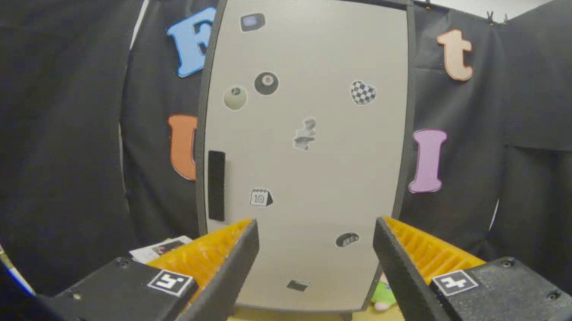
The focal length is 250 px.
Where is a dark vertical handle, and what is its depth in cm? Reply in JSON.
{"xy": [216, 185], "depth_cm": 38.4}
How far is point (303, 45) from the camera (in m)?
0.39
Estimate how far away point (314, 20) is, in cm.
39.3
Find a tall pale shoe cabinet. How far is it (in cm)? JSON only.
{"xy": [311, 153], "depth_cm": 39.7}
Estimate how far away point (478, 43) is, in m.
0.87
